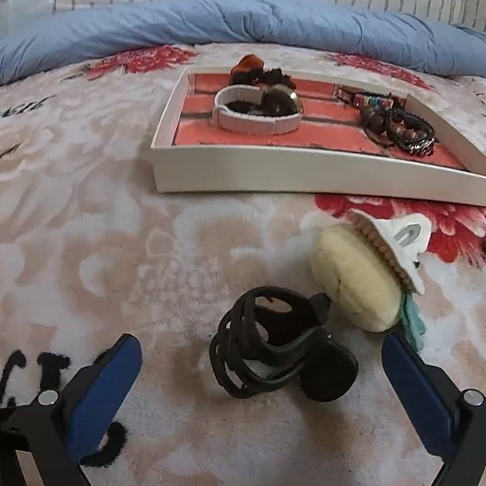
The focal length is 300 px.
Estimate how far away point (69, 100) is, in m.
0.324
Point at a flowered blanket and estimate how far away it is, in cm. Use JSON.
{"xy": [31, 241], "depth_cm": 15.1}
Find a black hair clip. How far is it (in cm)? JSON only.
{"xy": [298, 347], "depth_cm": 8.9}
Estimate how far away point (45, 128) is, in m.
0.262
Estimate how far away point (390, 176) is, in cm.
19.2
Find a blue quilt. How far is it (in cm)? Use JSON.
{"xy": [428, 45], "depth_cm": 63.6}
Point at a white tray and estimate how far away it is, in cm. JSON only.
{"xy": [206, 166], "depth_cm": 17.5}
